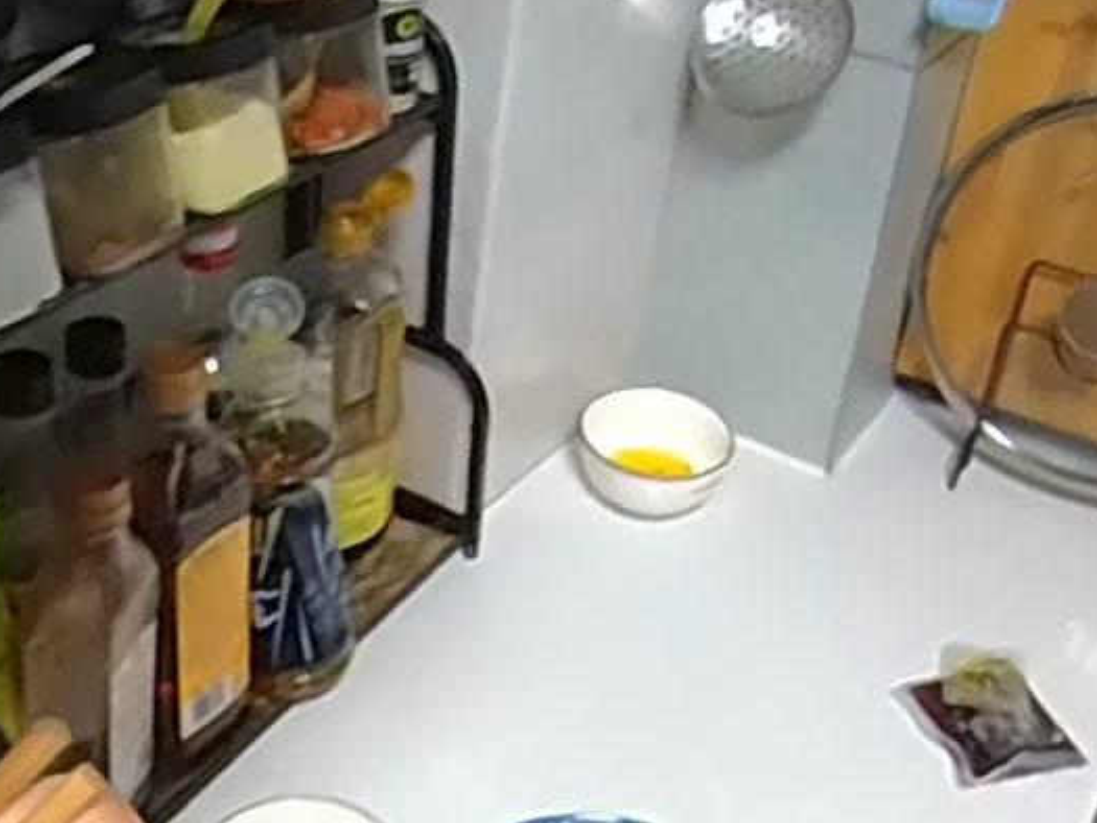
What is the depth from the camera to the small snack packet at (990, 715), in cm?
93.9
